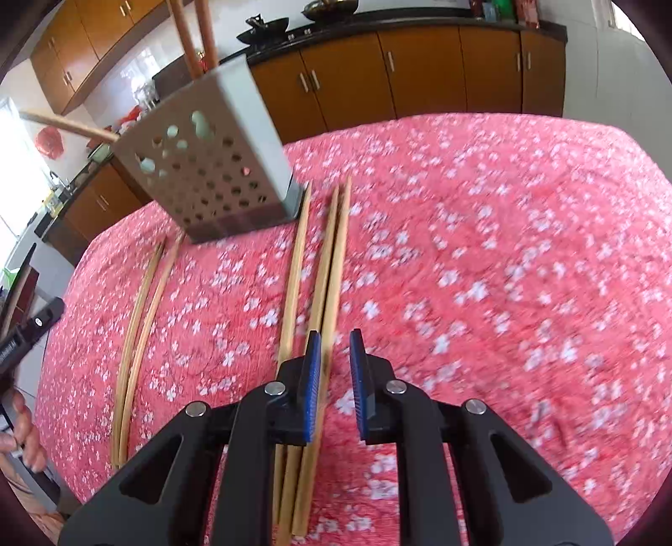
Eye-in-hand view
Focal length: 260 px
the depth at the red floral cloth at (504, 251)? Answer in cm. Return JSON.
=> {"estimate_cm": 14.5}
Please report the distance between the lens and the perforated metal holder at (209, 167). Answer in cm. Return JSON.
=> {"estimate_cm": 17.1}
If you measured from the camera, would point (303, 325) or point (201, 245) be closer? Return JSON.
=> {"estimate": "point (303, 325)"}
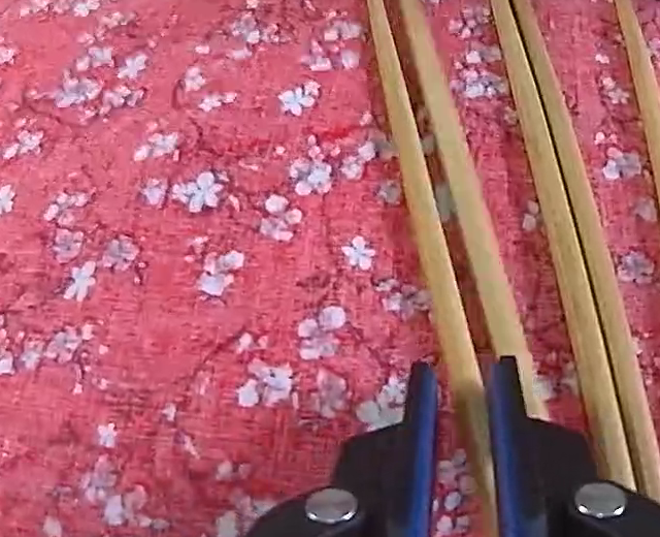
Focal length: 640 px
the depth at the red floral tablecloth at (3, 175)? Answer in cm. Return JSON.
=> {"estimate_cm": 17.4}
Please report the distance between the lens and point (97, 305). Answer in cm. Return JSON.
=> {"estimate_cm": 14.9}
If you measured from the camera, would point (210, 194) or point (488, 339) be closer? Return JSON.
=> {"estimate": "point (488, 339)"}
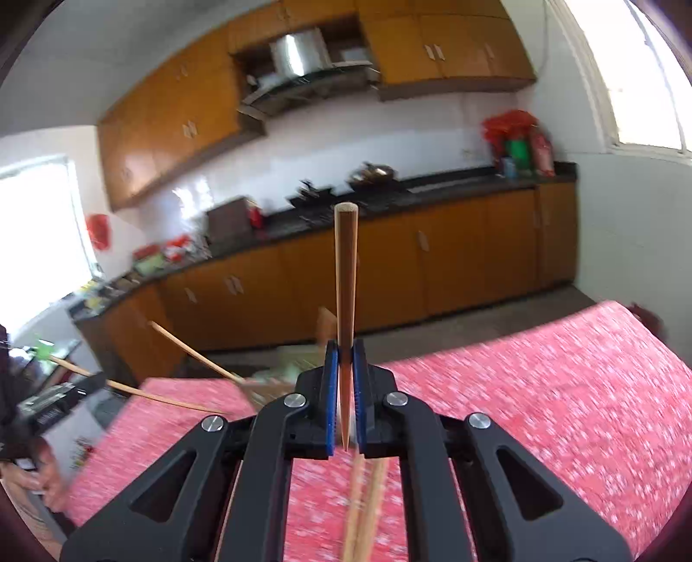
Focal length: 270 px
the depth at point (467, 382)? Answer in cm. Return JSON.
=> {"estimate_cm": 37.2}
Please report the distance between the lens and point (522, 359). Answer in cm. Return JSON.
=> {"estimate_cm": 37.1}
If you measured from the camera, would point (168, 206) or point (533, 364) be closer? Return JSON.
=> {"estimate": "point (533, 364)"}
